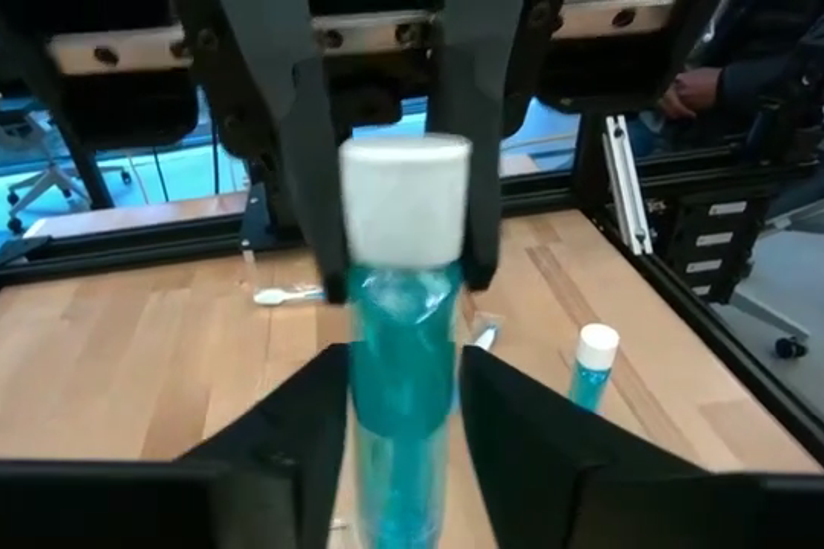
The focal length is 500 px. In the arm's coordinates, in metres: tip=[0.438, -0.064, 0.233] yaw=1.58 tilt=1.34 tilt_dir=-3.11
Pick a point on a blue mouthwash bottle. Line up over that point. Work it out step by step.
Blue mouthwash bottle: at (405, 173)
Spot straight below the gripper: (402, 365)
Error right in the image ≈ 0.002 m
Error up in the image ≈ -0.004 m
Image right, in the arm's axes = (cos(yaw), sin(yaw)) = (cos(1.58), sin(1.58)) = (-0.009, 1.000)
Image up, in the arm's axes = (-sin(yaw), cos(yaw)) = (-1.000, -0.009)
Move = error right * image right + error up * image up = 0.002 * (-0.009, 1.000) + (-0.004) * (-1.000, -0.009) = (0.004, 0.002) m
Goal = tip + move = (0.438, -0.064) + (0.004, 0.002) = (0.442, -0.062) m
Length of the move = sqrt(0.004^2 + 0.002^2) = 0.004 m
Lined up to begin with (within 0.02 m)? 0.004 < 0.02, so yes
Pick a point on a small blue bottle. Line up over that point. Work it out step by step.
Small blue bottle: at (598, 343)
Spot straight below the gripper: (402, 365)
Error right in the image ≈ 0.127 m
Error up in the image ≈ 0.154 m
Image right, in the arm's axes = (cos(yaw), sin(yaw)) = (cos(1.58), sin(1.58)) = (-0.009, 1.000)
Image up, in the arm's axes = (-sin(yaw), cos(yaw)) = (-1.000, -0.009)
Move = error right * image right + error up * image up = 0.127 * (-0.009, 1.000) + 0.154 * (-1.000, -0.009) = (-0.155, 0.126) m
Goal = tip + move = (0.438, -0.064) + (-0.155, 0.126) = (0.283, 0.062) m
Length of the move = sqrt((-0.155)^2 + 0.126^2) = 0.200 m
Lined up to begin with (within 0.02 m)? 0.200 >= 0.02, so no
